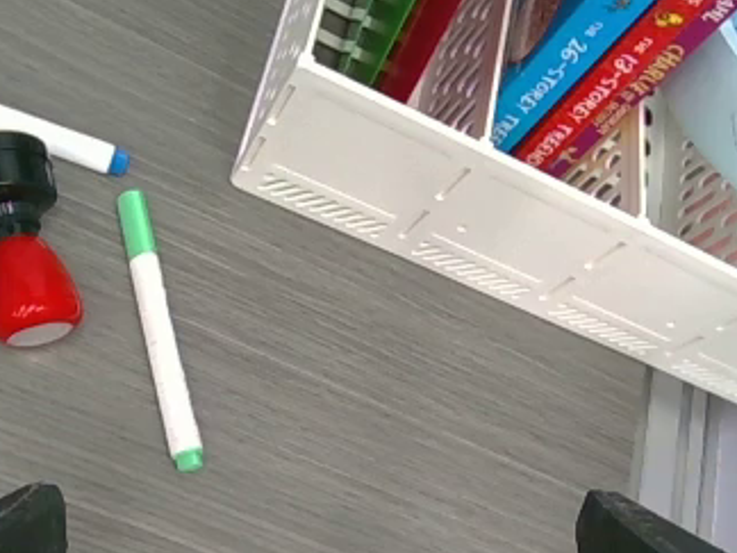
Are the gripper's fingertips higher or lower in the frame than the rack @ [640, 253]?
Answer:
lower
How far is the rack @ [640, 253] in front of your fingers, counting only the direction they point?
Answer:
approx. 22.1 cm
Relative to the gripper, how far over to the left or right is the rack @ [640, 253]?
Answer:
right: 13.8 cm
